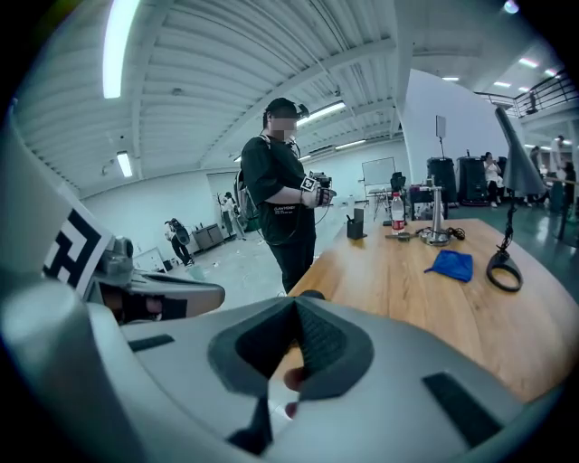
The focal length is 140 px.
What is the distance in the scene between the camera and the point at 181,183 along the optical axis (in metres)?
3.569

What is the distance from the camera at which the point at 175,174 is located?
343.6cm

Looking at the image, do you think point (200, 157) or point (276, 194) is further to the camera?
point (200, 157)

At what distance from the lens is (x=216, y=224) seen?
4099 millimetres

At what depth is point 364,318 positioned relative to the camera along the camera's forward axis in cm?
6.5

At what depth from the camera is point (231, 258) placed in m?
3.043

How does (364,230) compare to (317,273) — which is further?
(364,230)

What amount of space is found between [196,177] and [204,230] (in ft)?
6.037

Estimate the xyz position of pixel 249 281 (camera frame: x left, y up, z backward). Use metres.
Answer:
(0.655, -0.798, -1.987)

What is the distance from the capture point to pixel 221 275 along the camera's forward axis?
92.18 inches

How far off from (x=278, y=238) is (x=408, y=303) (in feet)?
2.366

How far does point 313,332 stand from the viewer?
0.253ft

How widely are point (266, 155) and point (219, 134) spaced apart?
3158 millimetres

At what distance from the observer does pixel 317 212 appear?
157.45 inches

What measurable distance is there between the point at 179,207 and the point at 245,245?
8.165 feet

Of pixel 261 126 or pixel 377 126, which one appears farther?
pixel 377 126

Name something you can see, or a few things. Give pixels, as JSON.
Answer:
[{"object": "case", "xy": [312, 295]}]

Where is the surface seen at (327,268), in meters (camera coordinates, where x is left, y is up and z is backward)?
(-0.148, -0.156, -0.538)
